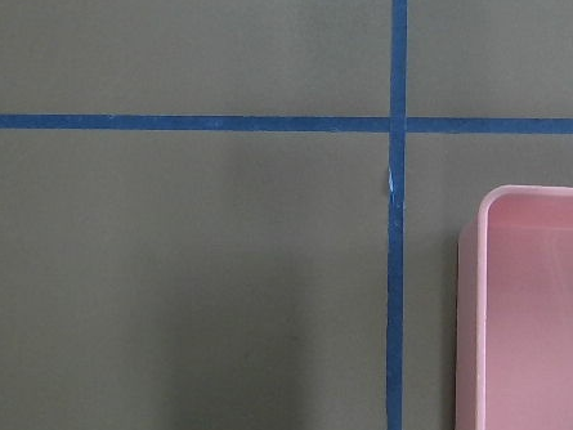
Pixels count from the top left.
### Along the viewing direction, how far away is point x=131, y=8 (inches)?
16.2 inches

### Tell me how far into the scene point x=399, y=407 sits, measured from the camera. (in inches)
14.6 inches

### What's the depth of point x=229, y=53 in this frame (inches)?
15.8 inches

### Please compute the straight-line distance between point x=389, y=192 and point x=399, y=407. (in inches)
5.3 inches

